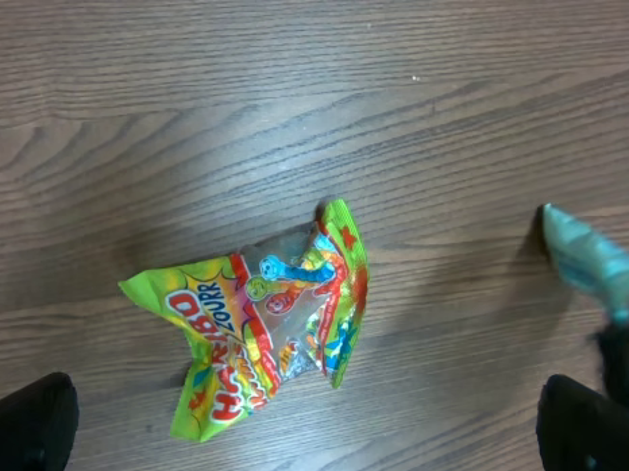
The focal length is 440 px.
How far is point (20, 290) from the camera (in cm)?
30.3
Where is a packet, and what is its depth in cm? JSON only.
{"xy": [594, 263], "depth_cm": 31.7}
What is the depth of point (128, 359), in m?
0.323
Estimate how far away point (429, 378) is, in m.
0.374
